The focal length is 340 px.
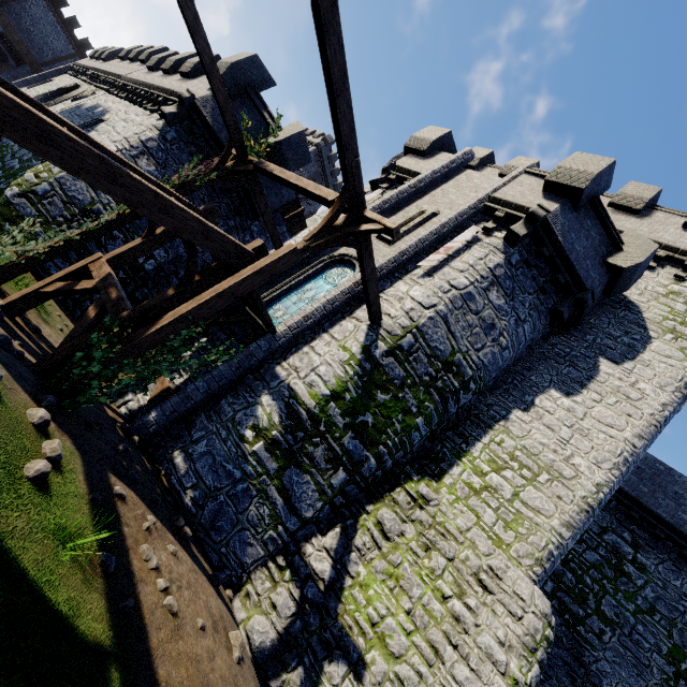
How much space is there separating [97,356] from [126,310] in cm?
177

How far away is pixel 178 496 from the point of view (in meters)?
7.99

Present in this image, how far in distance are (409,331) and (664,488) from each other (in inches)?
613

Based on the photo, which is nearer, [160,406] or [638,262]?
[160,406]

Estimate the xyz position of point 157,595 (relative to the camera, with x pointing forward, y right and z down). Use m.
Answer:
(4.77, -2.59, 3.50)

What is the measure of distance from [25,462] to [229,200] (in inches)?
528

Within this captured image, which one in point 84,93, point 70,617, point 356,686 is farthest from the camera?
point 84,93

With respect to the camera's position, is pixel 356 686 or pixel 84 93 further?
pixel 84 93

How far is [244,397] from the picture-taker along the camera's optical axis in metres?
9.33

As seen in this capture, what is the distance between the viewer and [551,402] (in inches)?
442

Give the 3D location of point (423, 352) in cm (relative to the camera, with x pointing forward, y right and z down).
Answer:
(1016, 236, 27)

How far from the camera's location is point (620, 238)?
12.3m

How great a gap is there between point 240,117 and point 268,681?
1803 cm

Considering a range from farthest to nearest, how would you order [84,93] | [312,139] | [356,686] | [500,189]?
1. [312,139]
2. [84,93]
3. [500,189]
4. [356,686]

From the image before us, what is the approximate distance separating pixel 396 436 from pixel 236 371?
4.80m

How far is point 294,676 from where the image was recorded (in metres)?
7.09

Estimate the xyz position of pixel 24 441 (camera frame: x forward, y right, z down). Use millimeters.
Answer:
(4148, -3857, 1186)

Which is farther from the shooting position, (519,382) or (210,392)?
(519,382)

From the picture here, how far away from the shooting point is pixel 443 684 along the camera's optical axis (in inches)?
265

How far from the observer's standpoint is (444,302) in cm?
1053

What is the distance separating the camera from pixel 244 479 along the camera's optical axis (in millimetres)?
8375

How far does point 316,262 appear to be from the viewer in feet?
40.9

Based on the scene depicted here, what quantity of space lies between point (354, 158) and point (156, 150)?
10982 millimetres
